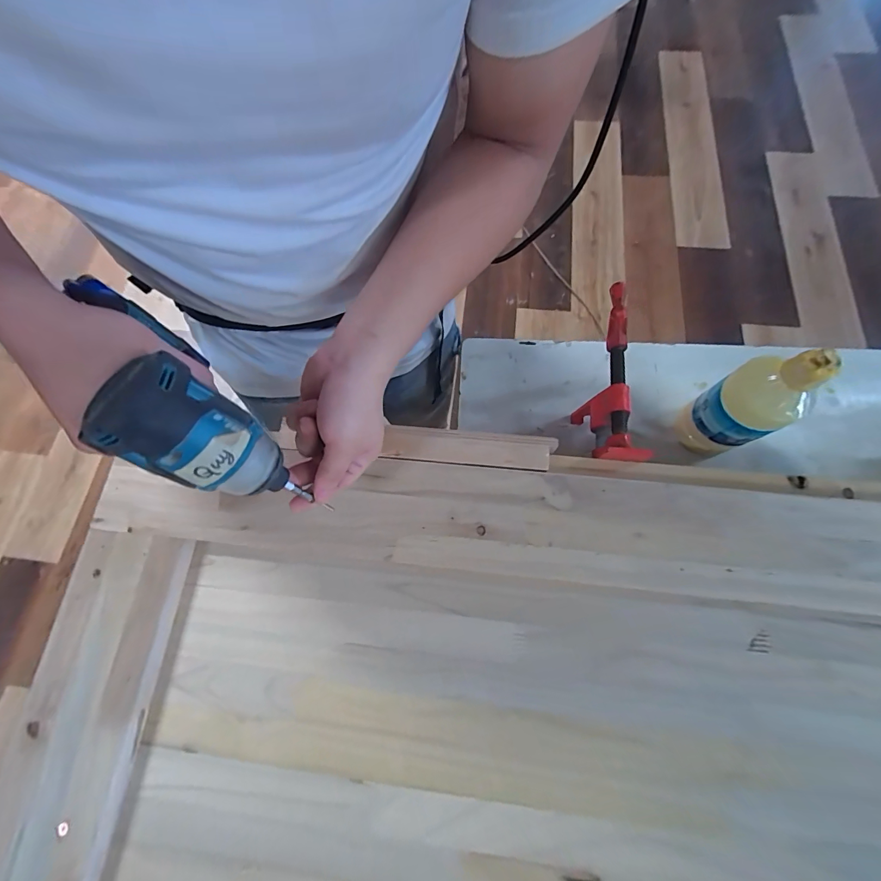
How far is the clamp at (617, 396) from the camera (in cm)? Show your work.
Edge pixels: (613, 282), (642, 461)
Physical span: about 20.3 cm
Span in the image = sqrt((642 - 613)^2 + (461 - 282)^2) = 181 px
Focal length: about 380 px
Depth = focal length * physical span / span in the image = 380 * 20.3 / 181 = 42.6 cm
